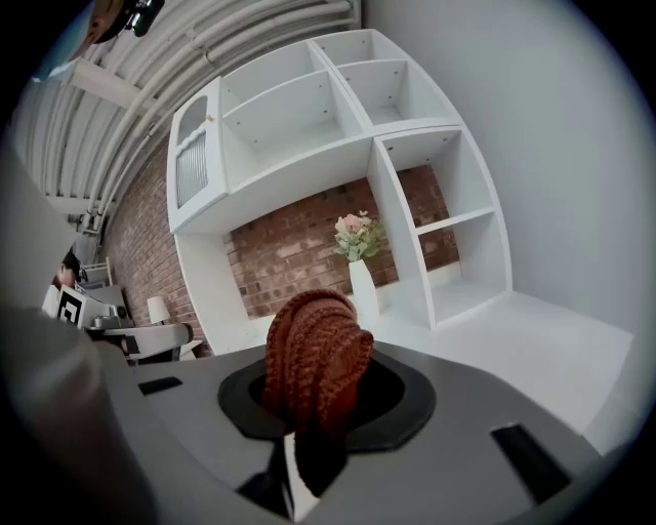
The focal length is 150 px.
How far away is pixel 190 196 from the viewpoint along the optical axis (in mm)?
384

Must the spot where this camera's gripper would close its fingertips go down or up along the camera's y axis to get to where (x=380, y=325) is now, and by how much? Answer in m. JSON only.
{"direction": "down", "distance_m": 0.156}

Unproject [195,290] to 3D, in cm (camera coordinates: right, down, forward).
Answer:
(-47.6, 10.9, 44.7)

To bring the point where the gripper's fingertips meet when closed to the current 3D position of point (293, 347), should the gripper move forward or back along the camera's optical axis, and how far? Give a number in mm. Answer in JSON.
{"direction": "back", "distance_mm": 50}

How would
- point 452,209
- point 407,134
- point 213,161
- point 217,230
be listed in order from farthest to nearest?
point 217,230 → point 452,209 → point 213,161 → point 407,134

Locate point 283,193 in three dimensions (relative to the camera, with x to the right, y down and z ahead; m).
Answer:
(-0.155, -0.230, 0.496)

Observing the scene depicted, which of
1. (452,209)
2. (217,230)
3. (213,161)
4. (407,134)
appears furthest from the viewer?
(217,230)

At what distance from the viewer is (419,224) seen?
23.98 inches

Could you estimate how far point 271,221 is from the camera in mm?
686

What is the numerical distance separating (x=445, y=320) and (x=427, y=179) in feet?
1.94

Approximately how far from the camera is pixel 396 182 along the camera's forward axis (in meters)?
0.32

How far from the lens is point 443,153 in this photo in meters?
0.39

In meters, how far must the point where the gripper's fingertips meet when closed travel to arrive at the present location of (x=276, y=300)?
0.68

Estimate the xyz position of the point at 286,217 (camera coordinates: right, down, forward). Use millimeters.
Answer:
(-191, -192, 675)

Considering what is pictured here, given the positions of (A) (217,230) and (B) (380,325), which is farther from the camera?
(A) (217,230)

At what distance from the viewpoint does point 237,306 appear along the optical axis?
0.63 meters

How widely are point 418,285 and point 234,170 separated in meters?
0.64

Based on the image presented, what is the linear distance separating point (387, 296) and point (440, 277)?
233 mm

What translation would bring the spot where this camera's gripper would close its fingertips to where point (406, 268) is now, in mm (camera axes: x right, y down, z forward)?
(241, -29, 331)

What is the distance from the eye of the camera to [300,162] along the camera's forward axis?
1.161 ft

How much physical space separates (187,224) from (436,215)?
0.97 meters

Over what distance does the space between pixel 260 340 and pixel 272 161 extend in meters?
0.79

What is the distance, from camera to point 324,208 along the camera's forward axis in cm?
65.0

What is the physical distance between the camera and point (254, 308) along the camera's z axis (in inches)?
29.30

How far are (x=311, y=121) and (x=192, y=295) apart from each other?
0.82 metres

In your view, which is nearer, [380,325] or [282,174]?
[282,174]

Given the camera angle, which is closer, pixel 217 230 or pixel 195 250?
pixel 195 250
